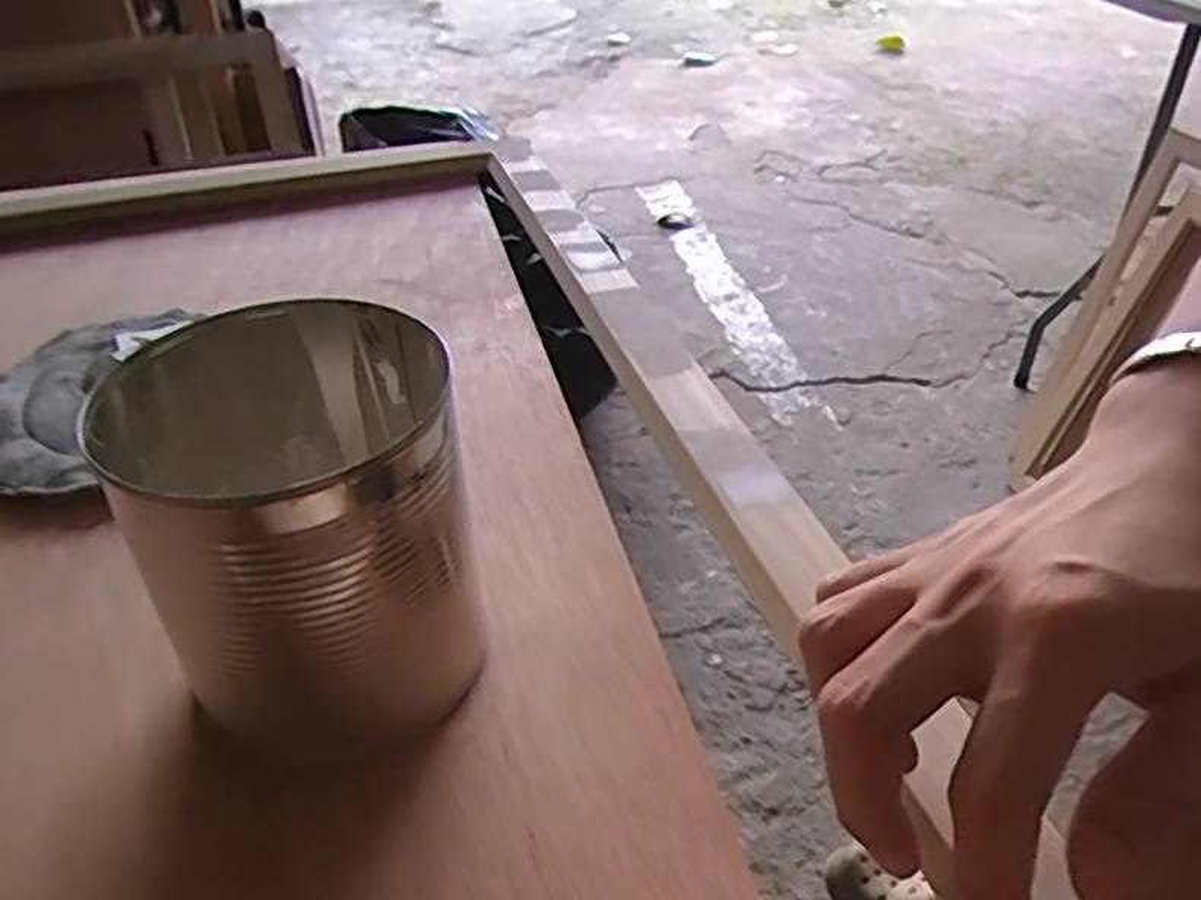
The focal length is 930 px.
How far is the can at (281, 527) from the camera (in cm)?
29.5
